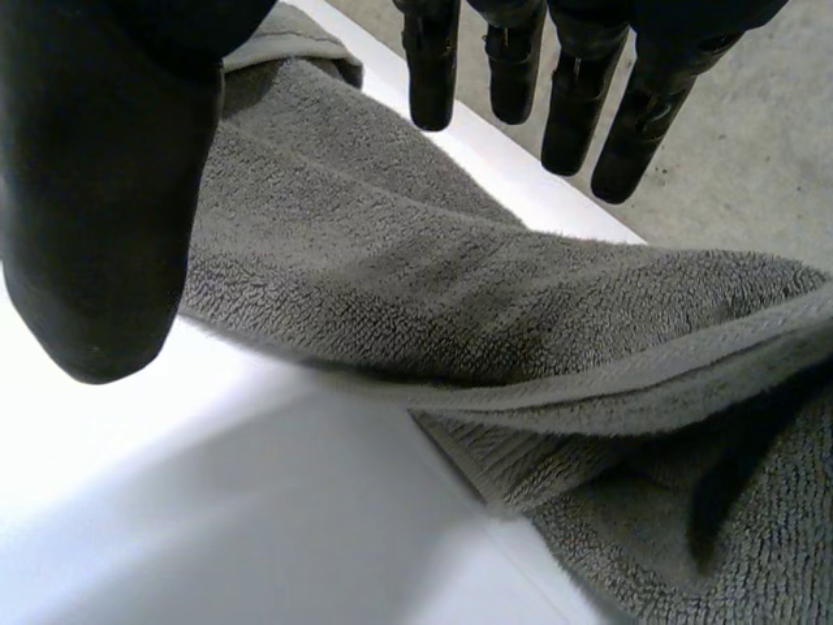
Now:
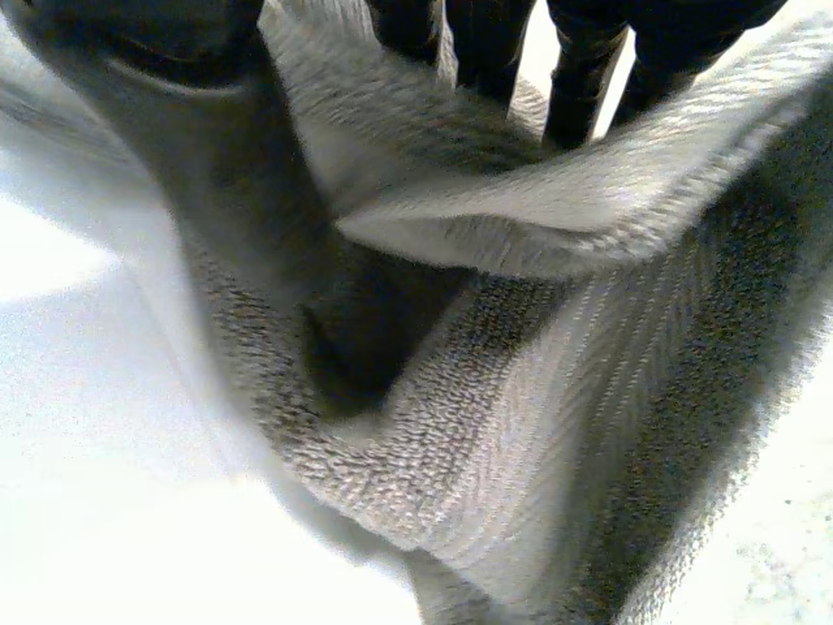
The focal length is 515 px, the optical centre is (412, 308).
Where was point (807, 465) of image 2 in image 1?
out of view
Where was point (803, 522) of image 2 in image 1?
out of view
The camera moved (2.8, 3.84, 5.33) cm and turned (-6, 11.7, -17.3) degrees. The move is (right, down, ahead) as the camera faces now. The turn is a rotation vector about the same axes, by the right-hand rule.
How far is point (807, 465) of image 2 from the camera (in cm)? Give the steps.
Same point in image 1: out of view, so can't triangulate
Depth ≈ 53.1 cm
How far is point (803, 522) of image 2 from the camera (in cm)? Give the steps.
Same point in image 1: out of view, so can't triangulate
Depth ≈ 54.2 cm
